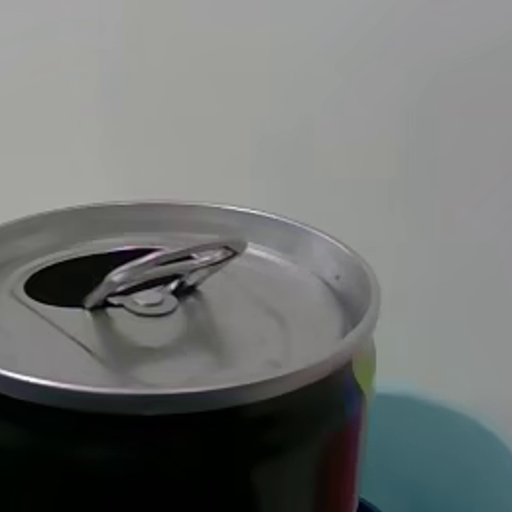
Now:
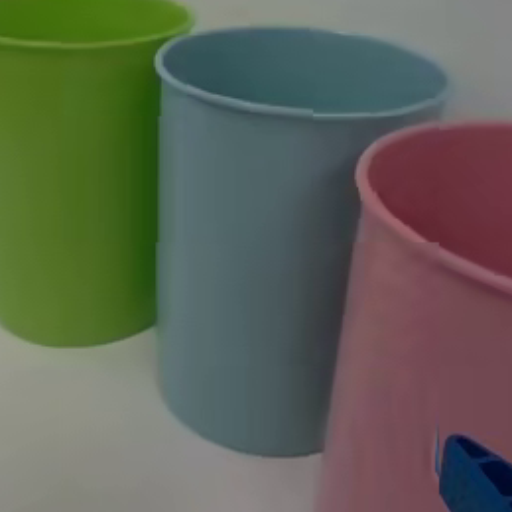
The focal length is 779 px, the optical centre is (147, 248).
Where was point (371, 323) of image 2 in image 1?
out of view
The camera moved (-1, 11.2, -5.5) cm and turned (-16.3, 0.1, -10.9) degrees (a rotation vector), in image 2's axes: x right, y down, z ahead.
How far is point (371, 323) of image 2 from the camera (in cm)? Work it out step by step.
Same point in image 1: out of view, so can't triangulate
Depth by eye ≈ 29.3 cm
